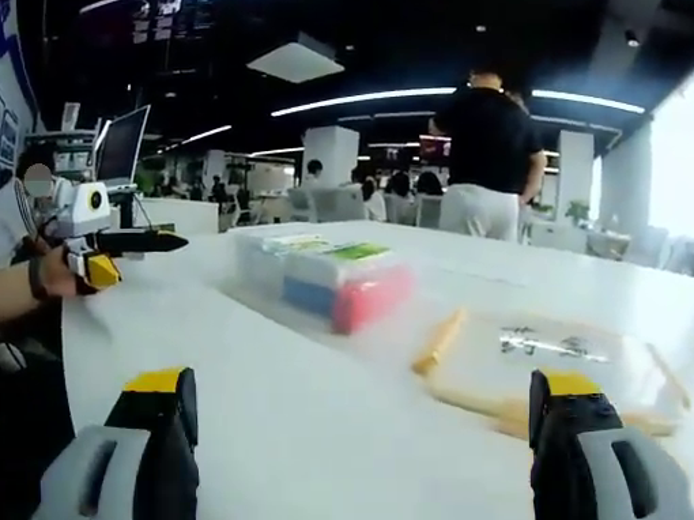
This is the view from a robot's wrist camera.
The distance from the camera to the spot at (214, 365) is 0.20 meters.
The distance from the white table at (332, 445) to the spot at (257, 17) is 3.56 meters.
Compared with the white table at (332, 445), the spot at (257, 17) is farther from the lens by 2.05 meters.
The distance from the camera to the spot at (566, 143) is 3.40 meters.
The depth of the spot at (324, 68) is 3.13 meters.
